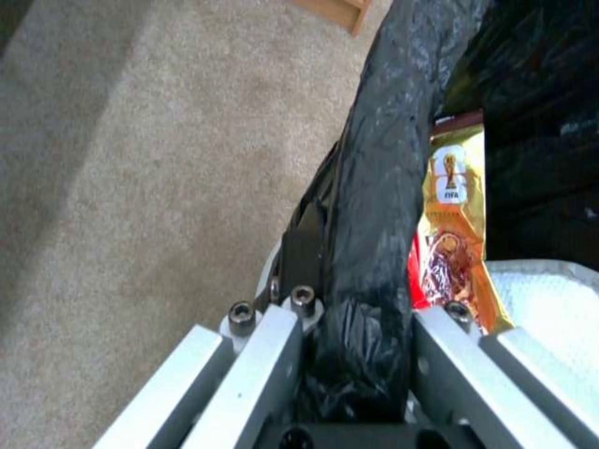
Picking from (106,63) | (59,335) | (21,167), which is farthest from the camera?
(106,63)

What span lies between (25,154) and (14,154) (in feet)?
0.04

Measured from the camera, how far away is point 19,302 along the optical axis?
404 mm

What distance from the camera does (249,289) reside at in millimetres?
503

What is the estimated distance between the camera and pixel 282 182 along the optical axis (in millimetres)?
583

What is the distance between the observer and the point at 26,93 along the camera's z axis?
490 mm

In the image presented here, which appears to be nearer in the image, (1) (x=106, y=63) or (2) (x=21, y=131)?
(2) (x=21, y=131)

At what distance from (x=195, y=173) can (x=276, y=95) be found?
21.8cm

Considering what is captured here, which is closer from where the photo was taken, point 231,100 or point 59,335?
point 59,335

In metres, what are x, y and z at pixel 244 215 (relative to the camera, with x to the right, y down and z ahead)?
(-0.097, -0.011, 0.540)

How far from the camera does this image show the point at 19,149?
46.1 cm

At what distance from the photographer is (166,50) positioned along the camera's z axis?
1.951ft

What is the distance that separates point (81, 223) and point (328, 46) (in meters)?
0.59

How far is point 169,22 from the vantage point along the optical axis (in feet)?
2.02

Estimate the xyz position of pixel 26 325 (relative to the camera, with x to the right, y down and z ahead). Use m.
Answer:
(-0.361, 0.101, 0.399)

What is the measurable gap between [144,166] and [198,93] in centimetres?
15.3

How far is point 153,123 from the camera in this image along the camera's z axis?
540mm
